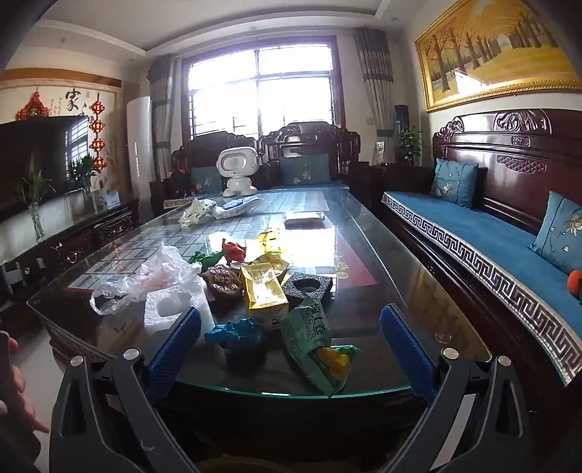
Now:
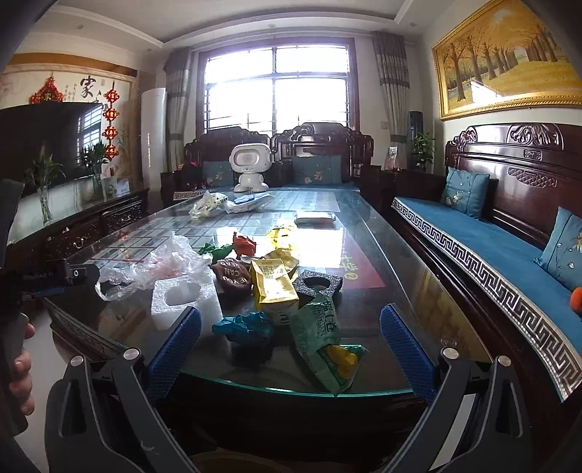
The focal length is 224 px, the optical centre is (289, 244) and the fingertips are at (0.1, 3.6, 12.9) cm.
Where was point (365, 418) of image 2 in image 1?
[361, 417]
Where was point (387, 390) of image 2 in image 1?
[383, 388]
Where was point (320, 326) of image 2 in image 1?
[310, 329]
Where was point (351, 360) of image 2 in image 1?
[343, 361]
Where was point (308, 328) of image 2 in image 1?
[298, 331]
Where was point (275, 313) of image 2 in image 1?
[266, 318]
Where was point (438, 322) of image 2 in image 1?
[435, 316]
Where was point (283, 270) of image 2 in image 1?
[272, 274]
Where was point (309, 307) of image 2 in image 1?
[298, 311]
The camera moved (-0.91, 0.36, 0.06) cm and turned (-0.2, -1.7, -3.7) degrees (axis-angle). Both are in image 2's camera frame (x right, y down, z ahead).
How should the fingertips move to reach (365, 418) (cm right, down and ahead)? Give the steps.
In image 1: (361, 417)
Lens distortion: too large to triangulate
Estimated depth ≈ 15.1 cm
Right of the camera ≈ 6.9 cm
Down from the camera ≈ 16.0 cm
From the fingertips = (right, down, depth) - fingertips = (6.9, 16.0, 15.1) - (0.1, 3.6, 12.9) = (6.8, 12.4, 2.2) cm
Between the fingers? no
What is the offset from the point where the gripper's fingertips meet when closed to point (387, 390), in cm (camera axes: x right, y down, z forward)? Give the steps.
In image 1: (383, 388)
Lens distortion: too large to triangulate
Estimated depth ≈ 16.7 cm
Right of the camera ≈ 9.4 cm
Down from the camera ≈ 14.1 cm
From the fingertips = (right, down, depth) - fingertips = (9.4, 14.1, 16.7) - (0.1, 3.6, 12.9) = (9.3, 10.5, 3.8) cm
Between the fingers? no
